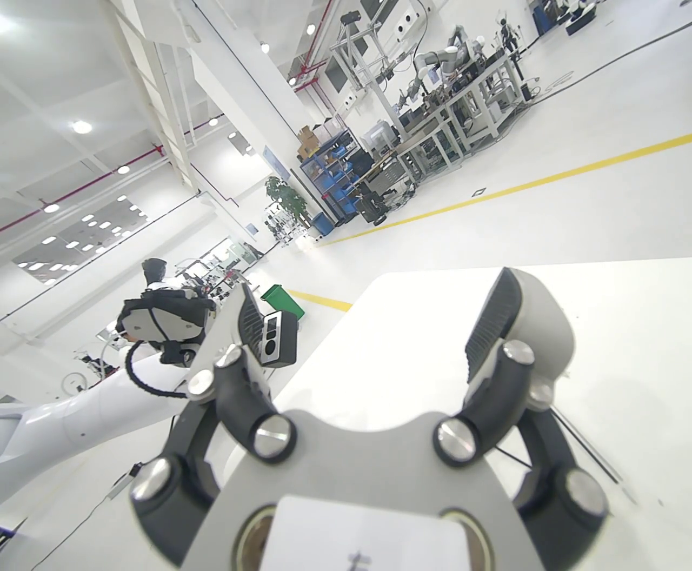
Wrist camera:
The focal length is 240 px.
Along the camera's viewing axis, point (408,40) is 465 centimeters out.
In this image, the depth of the desk seen at (621,325) is roughly 26 centimeters.
The camera sees point (242,103) at a depth of 433 centimeters.
Of point (166,230) and point (246,106), the camera is farther from point (166,230).
From where the picture was taken, point (550,51) is about 464 centimeters away.
Looking through the camera, point (597,59) is about 312 centimeters away.
The range from the camera to point (385,132) is 426 centimeters.
